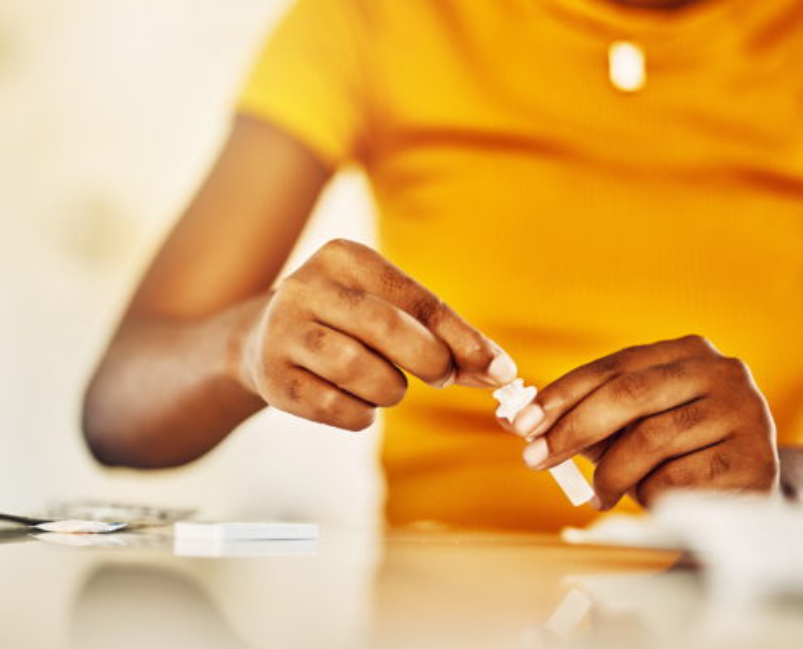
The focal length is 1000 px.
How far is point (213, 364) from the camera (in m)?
0.476
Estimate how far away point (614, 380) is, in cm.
38.8
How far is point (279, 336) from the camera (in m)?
0.380
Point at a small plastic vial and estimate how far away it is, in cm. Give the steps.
Position in the image: (558, 472)
Opposite edges: (505, 386), (586, 502)
Size in the image = sqrt((586 - 505)^2 + (502 - 386)^2) = 141 px
True size ≈ 5.3 cm
Depth = focal length * true size / size in the image = 1000 * 5.3 / 141 = 37.6 cm
